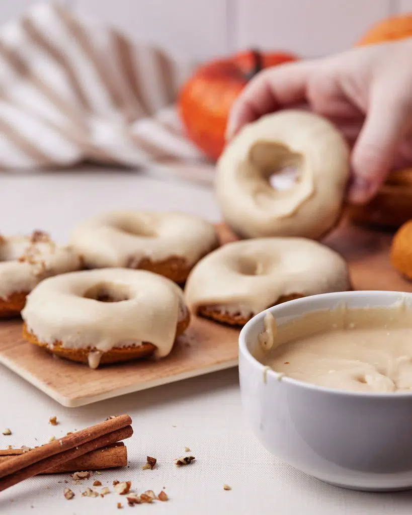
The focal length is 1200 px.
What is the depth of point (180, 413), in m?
0.547
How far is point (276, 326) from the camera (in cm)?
51.4
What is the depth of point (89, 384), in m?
0.553
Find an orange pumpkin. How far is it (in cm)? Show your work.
Pixel: (219, 95)
Opposite edges: (187, 135), (255, 51)
Size in the image = sqrt((255 - 187)**2 + (135 - 51)**2) = 108 px
Real size ~ 8.6 cm
Distance from the camera = focal length * real size / size in the image = 1200 * 8.6 / 108 = 95.6 cm
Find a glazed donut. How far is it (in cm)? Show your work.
Pixel: (105, 315)
Opposite edges: (23, 318), (188, 313)
Size in the image = sqrt((188 - 23)**2 + (318 - 313)**2) = 165 px
Real size ~ 7.9 cm
Distance from the camera = focal length * real size / size in the image = 1200 * 7.9 / 165 = 57.5 cm
